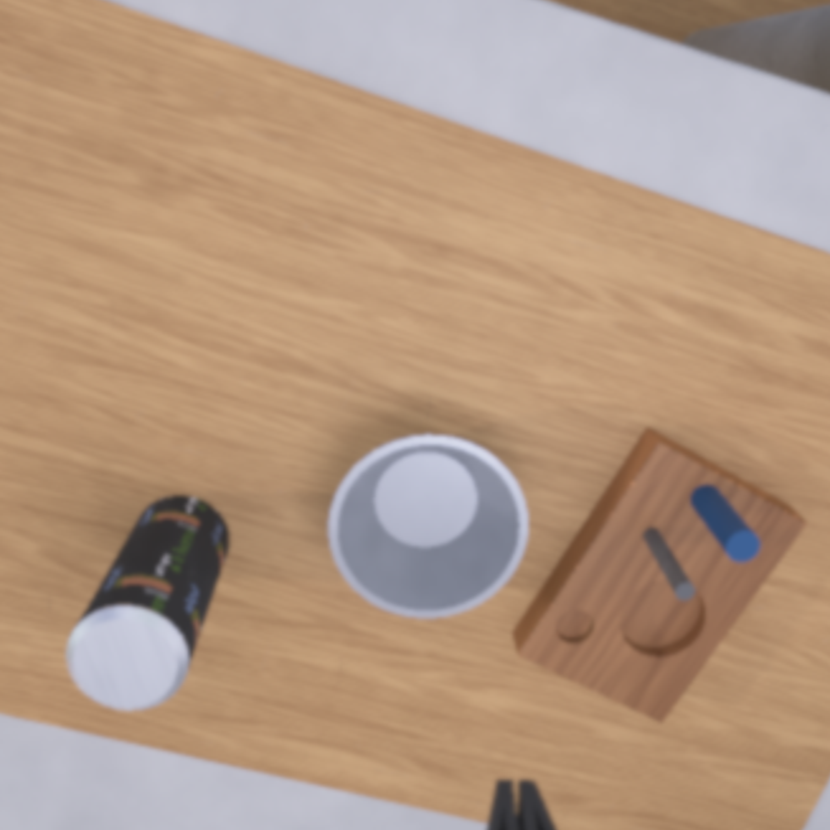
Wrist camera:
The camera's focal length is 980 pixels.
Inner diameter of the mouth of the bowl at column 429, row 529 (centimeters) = 10
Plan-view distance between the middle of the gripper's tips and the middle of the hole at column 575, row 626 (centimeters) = 20
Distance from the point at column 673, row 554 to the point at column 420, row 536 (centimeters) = 14
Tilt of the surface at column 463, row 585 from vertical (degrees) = 22
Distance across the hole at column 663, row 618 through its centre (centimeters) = 5
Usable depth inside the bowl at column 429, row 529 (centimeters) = 4
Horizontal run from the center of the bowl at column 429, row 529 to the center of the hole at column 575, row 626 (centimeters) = 11
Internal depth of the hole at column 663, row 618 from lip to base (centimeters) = 1
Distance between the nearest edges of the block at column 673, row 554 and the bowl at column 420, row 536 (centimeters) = 4
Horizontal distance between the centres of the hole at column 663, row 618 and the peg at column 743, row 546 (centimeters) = 8
